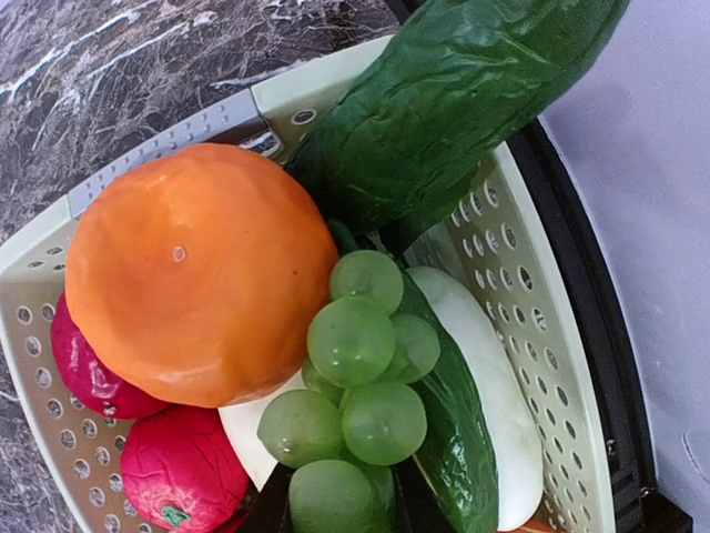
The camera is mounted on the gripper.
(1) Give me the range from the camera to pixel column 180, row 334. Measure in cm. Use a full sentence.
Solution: In camera coordinates, pixel column 180, row 334 has a depth of 8.4 centimetres.
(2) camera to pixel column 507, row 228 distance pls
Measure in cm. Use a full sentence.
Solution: In camera coordinates, pixel column 507, row 228 has a depth of 11.7 centimetres.
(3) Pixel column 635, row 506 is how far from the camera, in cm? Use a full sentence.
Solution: Pixel column 635, row 506 appears at a camera distance of 18.9 centimetres.
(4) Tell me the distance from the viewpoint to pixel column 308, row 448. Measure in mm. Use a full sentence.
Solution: In camera coordinates, pixel column 308, row 448 has a depth of 68 millimetres.
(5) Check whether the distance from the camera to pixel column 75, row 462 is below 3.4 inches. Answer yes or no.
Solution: No
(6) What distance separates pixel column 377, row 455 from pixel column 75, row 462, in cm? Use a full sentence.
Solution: The distance from pixel column 377, row 455 to pixel column 75, row 462 is 14.8 centimetres.
